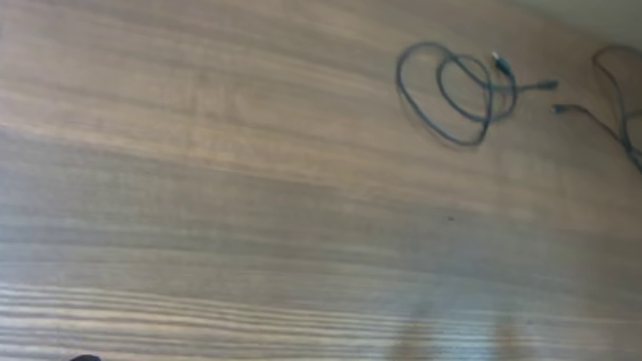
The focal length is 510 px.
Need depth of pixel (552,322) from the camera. I'd estimate 55.3 centimeters.
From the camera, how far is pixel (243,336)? About 41.6 centimeters.
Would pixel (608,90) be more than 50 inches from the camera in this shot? nope
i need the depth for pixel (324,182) Estimated at 51.4 centimeters.
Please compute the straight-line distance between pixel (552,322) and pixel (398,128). Around 28.2 centimeters.
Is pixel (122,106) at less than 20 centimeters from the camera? nope
